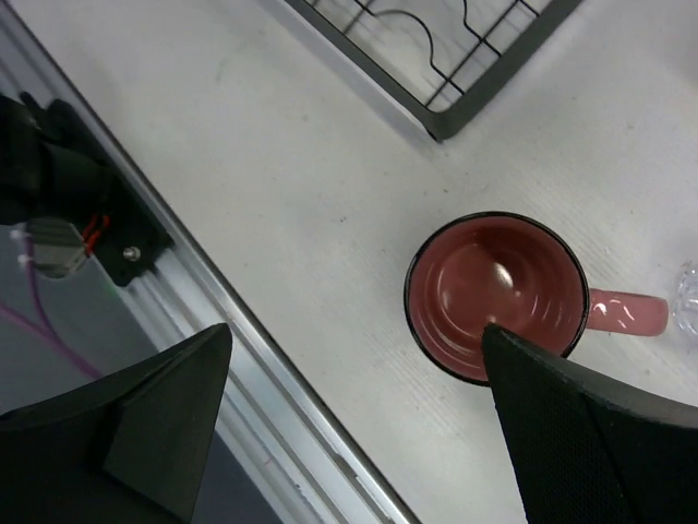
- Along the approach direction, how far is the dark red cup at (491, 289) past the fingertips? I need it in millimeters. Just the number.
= 108
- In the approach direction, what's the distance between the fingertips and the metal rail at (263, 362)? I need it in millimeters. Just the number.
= 89
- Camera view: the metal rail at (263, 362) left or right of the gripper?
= left
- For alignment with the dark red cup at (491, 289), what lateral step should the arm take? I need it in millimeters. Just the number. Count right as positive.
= +99
